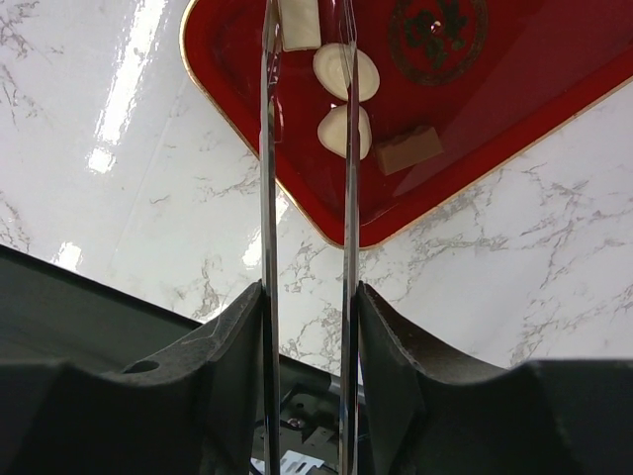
the depth at the surface at [148, 246] in cm? Tell me briefly. Answer: 25.9 centimetres from the camera.
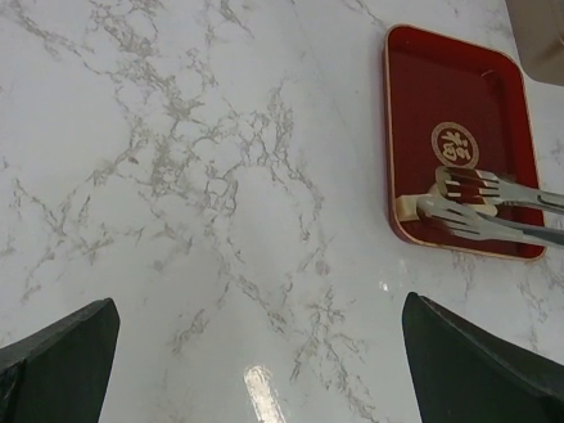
the depth at the surface at [0, 202] in cm? Tell me briefly. Answer: 35.6 centimetres from the camera.
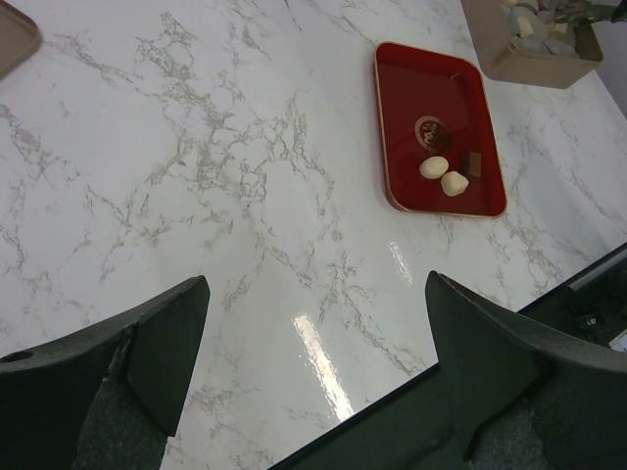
the depth at the surface at [338, 180] in cm? Tell me briefly. Answer: 43.7 centimetres from the camera.
